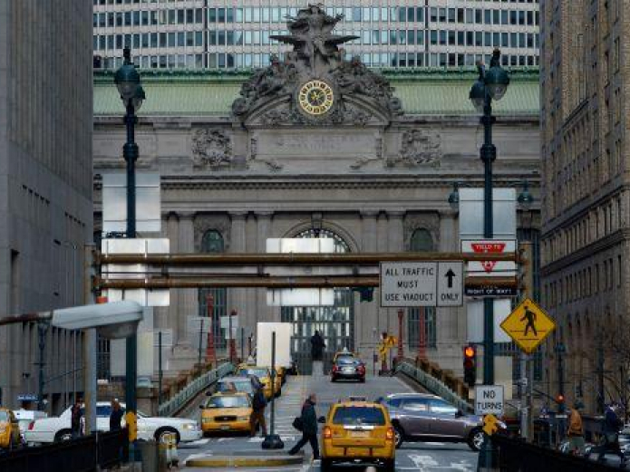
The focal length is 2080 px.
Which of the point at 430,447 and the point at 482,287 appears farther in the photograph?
the point at 430,447

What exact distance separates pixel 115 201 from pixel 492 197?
8.87 meters

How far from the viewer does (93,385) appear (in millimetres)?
39989

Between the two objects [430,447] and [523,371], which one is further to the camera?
[430,447]

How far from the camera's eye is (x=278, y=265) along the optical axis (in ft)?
146

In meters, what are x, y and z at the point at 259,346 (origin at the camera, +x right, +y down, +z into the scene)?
(-1.62, 3.23, 60.73)

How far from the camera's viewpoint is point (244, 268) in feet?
153

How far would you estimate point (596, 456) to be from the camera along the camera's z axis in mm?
58090

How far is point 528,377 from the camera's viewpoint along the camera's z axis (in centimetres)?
4267

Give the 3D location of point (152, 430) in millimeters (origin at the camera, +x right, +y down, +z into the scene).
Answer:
(-5056, 6073, 64774)

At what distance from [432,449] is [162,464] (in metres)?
17.8

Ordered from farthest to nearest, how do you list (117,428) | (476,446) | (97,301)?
(476,446) → (117,428) → (97,301)

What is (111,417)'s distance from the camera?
5809 centimetres

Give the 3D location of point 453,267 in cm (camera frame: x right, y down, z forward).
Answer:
(298, 68, 4464)

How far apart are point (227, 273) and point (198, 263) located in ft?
3.25

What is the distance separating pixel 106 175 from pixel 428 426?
2150 centimetres

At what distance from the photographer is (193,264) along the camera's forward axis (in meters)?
44.4

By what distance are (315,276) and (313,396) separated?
14712 millimetres

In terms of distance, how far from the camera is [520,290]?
45136 mm

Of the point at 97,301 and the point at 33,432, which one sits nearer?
the point at 97,301

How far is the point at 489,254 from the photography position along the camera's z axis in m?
45.3

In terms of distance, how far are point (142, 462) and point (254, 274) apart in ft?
16.5

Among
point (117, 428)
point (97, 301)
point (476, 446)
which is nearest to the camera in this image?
point (97, 301)
